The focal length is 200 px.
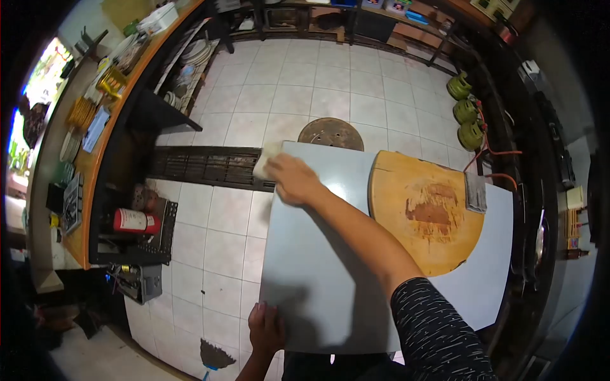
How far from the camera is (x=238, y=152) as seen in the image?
4.548 ft

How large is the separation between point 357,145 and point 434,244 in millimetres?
513

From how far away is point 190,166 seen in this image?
4.270ft

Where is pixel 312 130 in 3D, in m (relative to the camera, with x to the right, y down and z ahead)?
(0.033, -0.288, 0.789)

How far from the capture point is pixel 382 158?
0.477 m

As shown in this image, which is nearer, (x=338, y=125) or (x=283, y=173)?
(x=283, y=173)

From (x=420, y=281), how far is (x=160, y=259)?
1.570m

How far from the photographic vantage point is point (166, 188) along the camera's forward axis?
121.8cm

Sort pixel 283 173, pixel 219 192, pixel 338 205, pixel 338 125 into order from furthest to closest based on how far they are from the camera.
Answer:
pixel 219 192
pixel 338 125
pixel 283 173
pixel 338 205

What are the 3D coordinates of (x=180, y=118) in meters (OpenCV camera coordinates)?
(-0.880, -0.568, 1.097)

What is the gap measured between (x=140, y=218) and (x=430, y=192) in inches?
56.48

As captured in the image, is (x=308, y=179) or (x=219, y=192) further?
(x=219, y=192)

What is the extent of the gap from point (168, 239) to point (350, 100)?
66.09 inches

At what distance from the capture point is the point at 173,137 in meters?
1.254

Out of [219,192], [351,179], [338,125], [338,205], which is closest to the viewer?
[338,205]

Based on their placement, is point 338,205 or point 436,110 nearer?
point 338,205

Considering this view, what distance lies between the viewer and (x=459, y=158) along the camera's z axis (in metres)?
1.199

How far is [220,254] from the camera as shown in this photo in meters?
1.137

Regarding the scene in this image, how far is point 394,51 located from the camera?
4.355ft

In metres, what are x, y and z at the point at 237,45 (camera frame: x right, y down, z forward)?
(-0.651, -1.482, 1.376)

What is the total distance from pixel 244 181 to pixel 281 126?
1.476 feet

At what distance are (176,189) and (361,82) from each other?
163.9cm

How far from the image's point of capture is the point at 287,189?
0.438m
